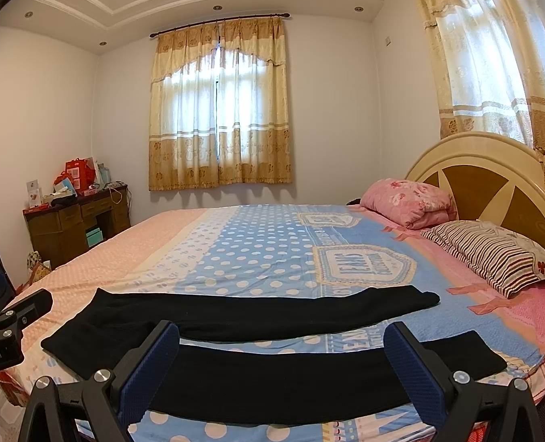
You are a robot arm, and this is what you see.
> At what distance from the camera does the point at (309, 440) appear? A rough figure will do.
Around 21 centimeters
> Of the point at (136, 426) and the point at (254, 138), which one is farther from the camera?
The point at (254, 138)
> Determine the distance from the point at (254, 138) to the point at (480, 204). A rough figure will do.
Around 204 centimeters
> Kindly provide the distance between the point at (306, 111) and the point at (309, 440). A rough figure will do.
Around 256 centimeters
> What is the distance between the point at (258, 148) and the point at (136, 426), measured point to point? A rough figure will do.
Around 242 centimeters
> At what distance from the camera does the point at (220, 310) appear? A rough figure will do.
Around 51 centimeters
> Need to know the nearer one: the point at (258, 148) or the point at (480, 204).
The point at (480, 204)
